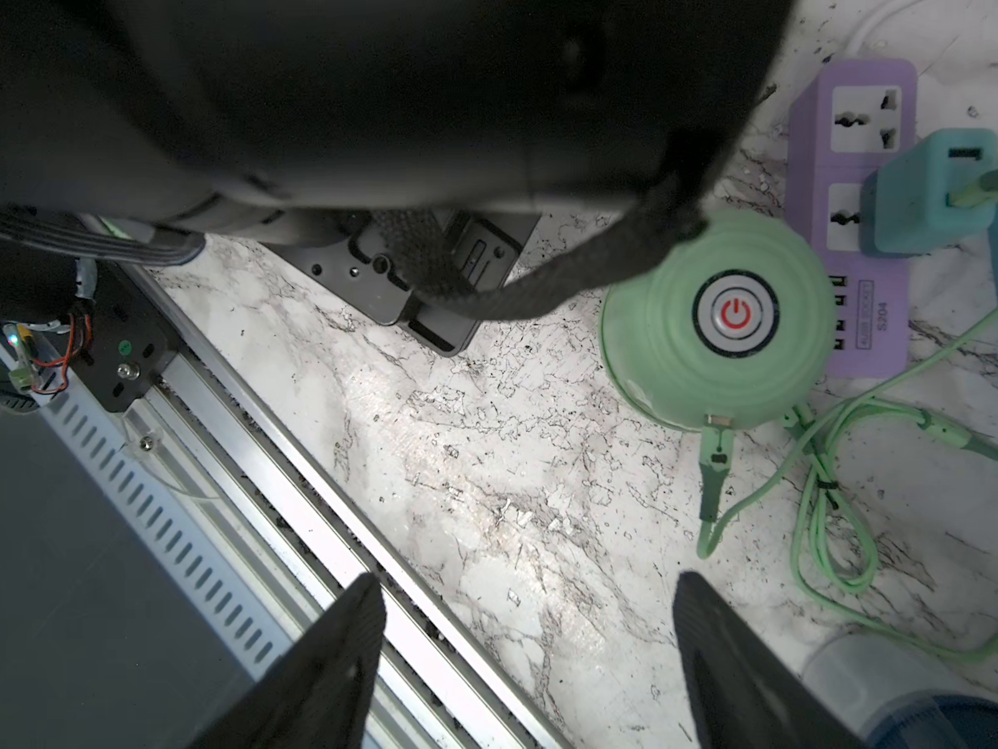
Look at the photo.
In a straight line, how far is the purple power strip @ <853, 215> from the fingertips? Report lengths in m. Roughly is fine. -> Roughly 0.25 m.
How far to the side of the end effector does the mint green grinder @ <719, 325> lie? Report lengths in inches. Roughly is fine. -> Right 3 in.
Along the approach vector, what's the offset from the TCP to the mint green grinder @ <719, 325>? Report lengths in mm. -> Roughly 78 mm.
